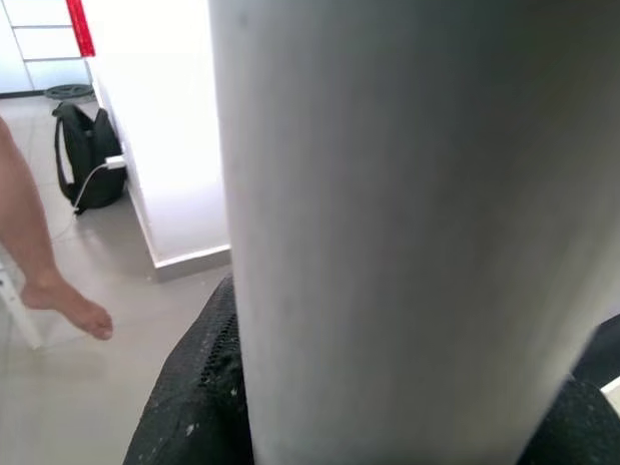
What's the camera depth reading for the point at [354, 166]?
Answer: 4.4 cm
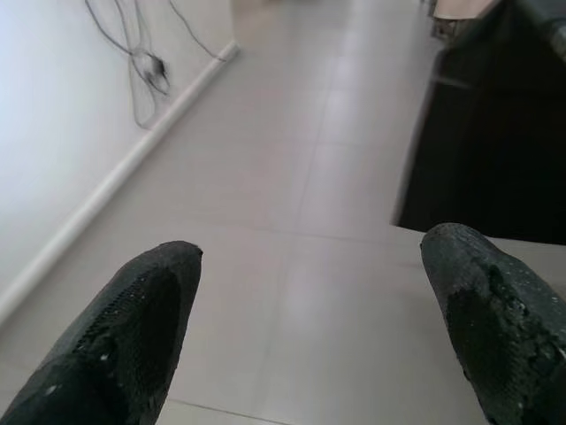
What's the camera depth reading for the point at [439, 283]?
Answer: 9.2 cm
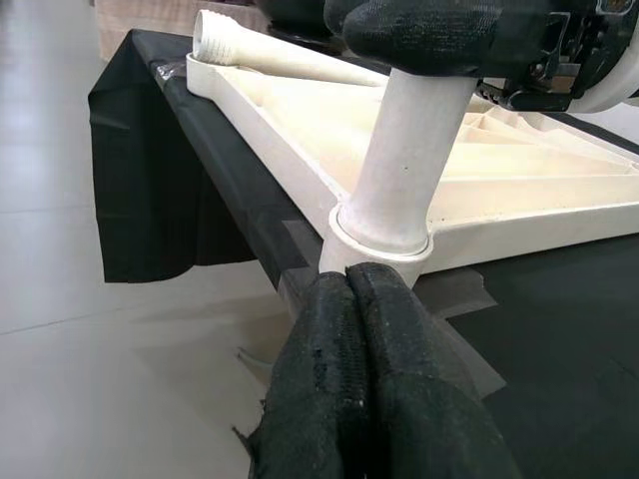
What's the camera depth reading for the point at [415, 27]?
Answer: 13.3 cm
